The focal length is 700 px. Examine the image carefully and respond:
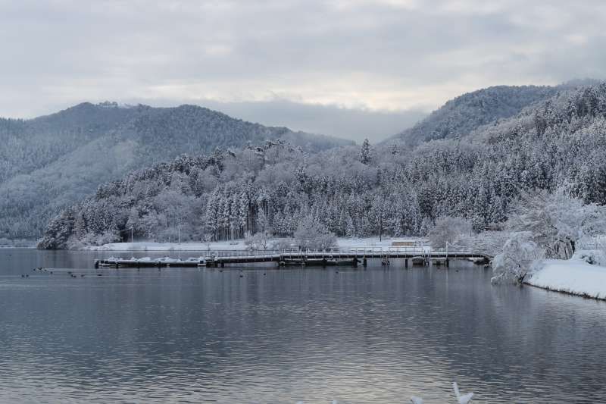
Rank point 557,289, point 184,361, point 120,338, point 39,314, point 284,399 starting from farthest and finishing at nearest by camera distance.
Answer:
1. point 557,289
2. point 39,314
3. point 120,338
4. point 184,361
5. point 284,399

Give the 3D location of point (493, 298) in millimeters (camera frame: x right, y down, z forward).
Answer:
(17624, 8900, 64938)

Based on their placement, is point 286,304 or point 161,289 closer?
point 286,304

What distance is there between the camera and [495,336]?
4294 cm

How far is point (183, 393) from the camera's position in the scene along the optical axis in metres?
29.5

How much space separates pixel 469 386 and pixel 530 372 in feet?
14.2

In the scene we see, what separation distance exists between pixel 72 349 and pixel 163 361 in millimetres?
6832

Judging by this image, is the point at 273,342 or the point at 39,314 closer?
the point at 273,342

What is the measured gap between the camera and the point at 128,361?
119ft

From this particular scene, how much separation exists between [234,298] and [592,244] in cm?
3927

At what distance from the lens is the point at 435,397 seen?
28.6 metres

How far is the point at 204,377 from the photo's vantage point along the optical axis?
1278 inches

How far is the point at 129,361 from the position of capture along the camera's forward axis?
3634cm

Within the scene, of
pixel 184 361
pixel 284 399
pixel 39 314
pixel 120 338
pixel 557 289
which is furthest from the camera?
pixel 557 289

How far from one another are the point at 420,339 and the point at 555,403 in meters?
14.6

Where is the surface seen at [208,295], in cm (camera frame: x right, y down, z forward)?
(-940, 937, 7000)

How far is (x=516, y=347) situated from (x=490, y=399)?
38.4 feet

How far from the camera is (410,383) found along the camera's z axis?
31.0 meters

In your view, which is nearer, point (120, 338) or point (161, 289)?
point (120, 338)

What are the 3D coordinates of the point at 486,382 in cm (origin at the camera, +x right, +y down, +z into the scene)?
(819, 804, 3131)

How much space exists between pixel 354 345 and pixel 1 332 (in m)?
23.7

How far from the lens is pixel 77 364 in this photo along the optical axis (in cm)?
3572

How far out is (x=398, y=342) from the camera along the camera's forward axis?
1624 inches
